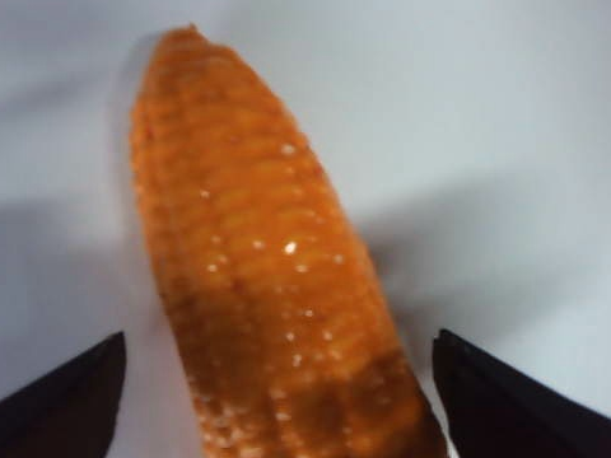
For this image, determine the depth of point (x=351, y=202).

16.1 cm

Find the corn. Give the pixel, then the depth in cm.

(x=271, y=312), 10.7 cm

the depth at point (x=134, y=59)?

15.2 cm

